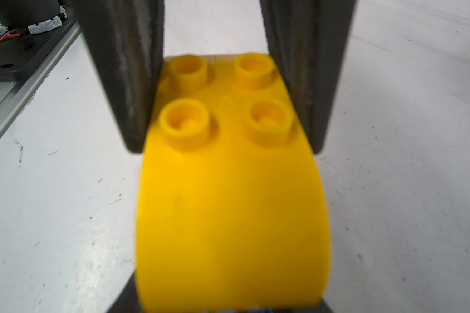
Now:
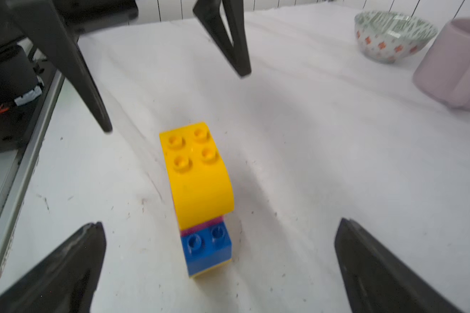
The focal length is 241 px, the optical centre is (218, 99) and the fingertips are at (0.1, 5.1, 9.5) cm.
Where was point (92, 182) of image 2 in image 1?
[85, 138]
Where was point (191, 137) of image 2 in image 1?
[233, 67]
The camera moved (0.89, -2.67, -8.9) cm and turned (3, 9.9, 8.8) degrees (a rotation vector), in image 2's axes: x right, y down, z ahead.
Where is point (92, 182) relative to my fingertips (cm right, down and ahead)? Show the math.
Same point in image 1: (85, 138)
Lens distortion: small
With the camera's turn undone = (85, 138) rotated by (-3, -9.9, -8.8) degrees = (32, 183)
Disparity in x = 32 - 92 = -60 px
Pixels from centre = 32 - 218 = -186 px
Depth = (focal length · move right - pixels from centre · move ahead) / disparity = (241 · 0.89 - (-186) · (-8.9)) / (-60) = (214.49 - 1655.4) / (-60) = -1440.91 / (-60) = 24.0 cm
Right of the camera ≈ -12.5 cm
Down from the camera ≈ 7.7 cm
Offset = (right, down, depth) - fingertips = (-12.5, 7.7, 24.0) - (0.1, 5.1, 9.5) = (-12.6, 2.6, 14.5) cm
Between the fingers? no
